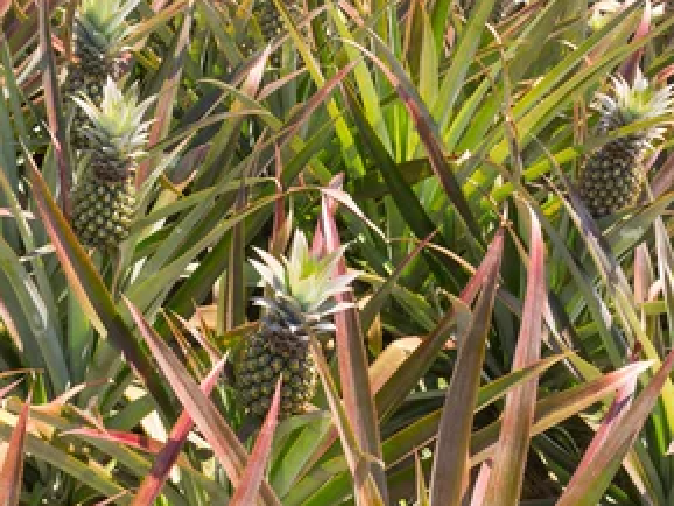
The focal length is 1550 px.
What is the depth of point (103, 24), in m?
2.33
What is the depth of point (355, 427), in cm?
187.7
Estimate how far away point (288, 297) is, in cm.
187.0
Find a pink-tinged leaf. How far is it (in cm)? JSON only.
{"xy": [507, 446], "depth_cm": 181.9}
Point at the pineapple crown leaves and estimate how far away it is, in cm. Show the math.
Pixel: (302, 285)
Opposite edges: (255, 266), (341, 297)
Apparent size = √((341 - 255)² + (297 - 266)²) = 91 px
True size ≈ 11.1 cm
Depth = focal length × true size / apparent size = 1550 × 11.1 / 91 = 189.1 cm
